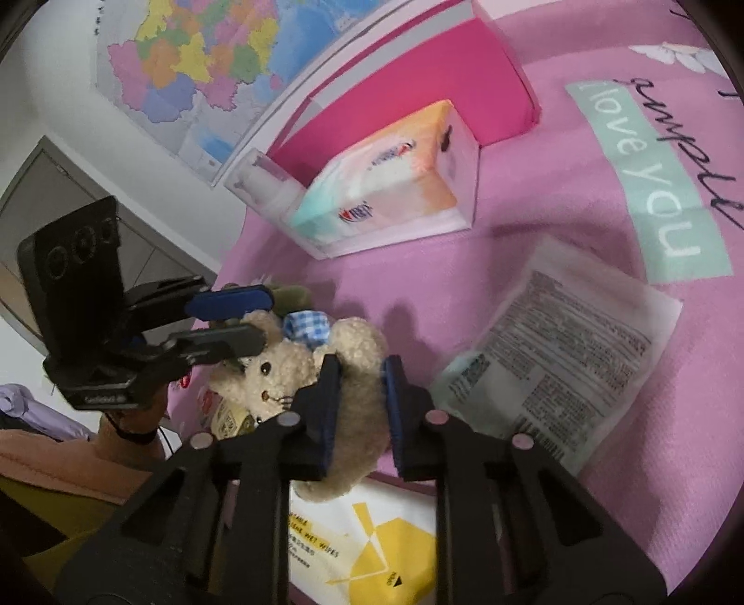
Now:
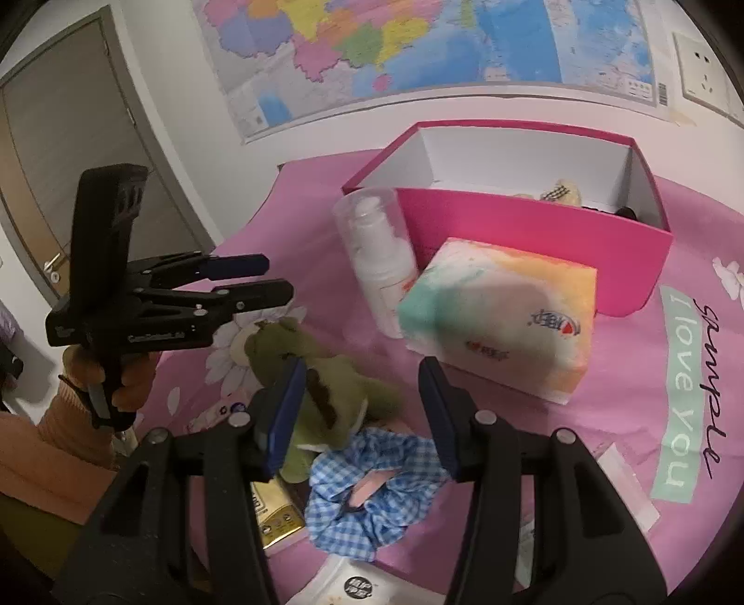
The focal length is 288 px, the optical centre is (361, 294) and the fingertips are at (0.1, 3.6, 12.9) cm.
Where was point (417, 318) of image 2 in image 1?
[303, 222]
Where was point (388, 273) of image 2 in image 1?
[277, 205]
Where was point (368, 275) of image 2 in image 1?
[268, 214]
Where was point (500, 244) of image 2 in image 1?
[365, 136]
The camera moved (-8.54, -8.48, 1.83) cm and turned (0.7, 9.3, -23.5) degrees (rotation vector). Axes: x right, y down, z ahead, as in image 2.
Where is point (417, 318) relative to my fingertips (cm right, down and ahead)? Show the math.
In image 1: (303, 222)
Lens distortion: small
With the camera's turn undone = (303, 222) rotated by (-0.7, -9.3, 23.5) degrees = (289, 196)
Parallax in x = 289 − 417 = -128 px
Pixels from centre = 289 − 361 = -72 px
Depth = (focal length × move right − pixels from centre × move ahead) ÷ parallax = (288 × (-8.54) − (-72) × 1.83) ÷ (-128) = (-2459.52 − (-131.76)) ÷ (-128) = -2327.76 ÷ (-128) = 18.2 cm
Right of the camera = (x − centre x) × depth ÷ focal length = (417 − 361) × 18.2 ÷ 288 = 3.5 cm
Down from the camera = (y − centre y) × depth ÷ focal length = (318 − 294) × 18.2 ÷ 288 = 1.5 cm
Offset = (right, down, depth) − fingertips = (3.5, 1.5, 18.2) − (0.1, 3.6, 12.9) = (3.4, -2.1, 5.3) cm
Between the fingers? no
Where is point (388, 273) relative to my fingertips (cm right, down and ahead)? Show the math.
In image 1: (277, 205)
Lens distortion: small
With the camera's turn undone = (277, 205) rotated by (-0.7, -9.3, 23.5) degrees = (270, 167)
Parallax in x = 270 − 388 = -118 px
Pixels from centre = 270 − 361 = -91 px
Depth = (focal length × move right − pixels from centre × move ahead) ÷ parallax = (288 × (-8.54) − (-91) × 1.83) ÷ (-118) = (-2459.52 − (-166.53)) ÷ (-118) = -2292.99 ÷ (-118) = 19.4 cm
Right of the camera = (x − centre x) × depth ÷ focal length = (388 − 361) × 19.4 ÷ 288 = 1.8 cm
Down from the camera = (y − centre y) × depth ÷ focal length = (273 − 294) × 19.4 ÷ 288 = -1.4 cm
Offset = (right, down, depth) − fingertips = (1.8, -1.4, 19.4) − (0.1, 3.6, 12.9) = (1.7, -5.0, 6.5) cm
Between the fingers? no
